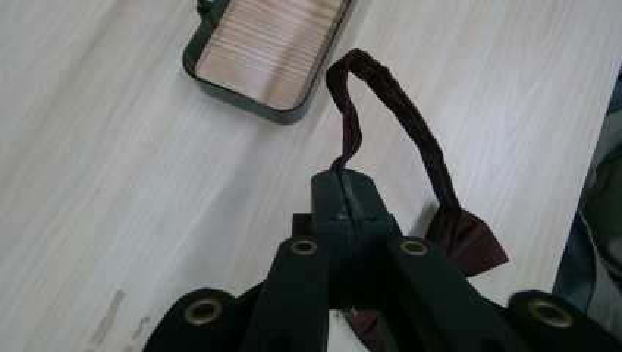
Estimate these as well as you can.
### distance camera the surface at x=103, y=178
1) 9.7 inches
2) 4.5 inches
1

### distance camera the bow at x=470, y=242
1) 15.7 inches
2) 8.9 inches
2

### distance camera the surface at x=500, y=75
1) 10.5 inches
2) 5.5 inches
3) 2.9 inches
1

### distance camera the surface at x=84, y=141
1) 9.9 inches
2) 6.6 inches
1

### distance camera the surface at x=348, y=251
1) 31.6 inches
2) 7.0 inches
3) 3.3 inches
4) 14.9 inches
3

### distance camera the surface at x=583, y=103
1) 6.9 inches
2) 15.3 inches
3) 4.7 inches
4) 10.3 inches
4

